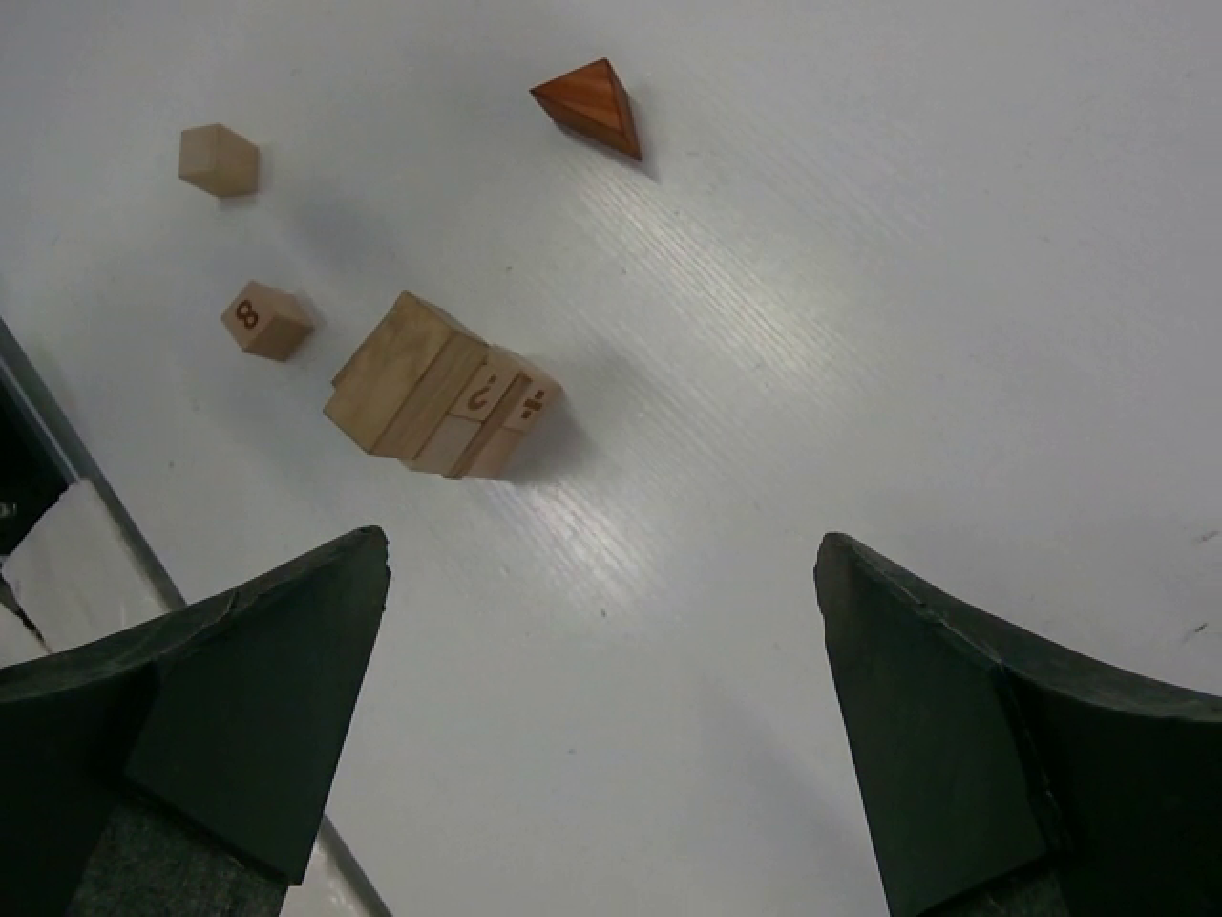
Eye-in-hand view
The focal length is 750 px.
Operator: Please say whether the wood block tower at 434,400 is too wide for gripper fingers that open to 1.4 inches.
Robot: Yes
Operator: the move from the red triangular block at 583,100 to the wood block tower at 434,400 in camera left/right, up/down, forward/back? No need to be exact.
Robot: Left 2 inches, down 6 inches, back 2 inches
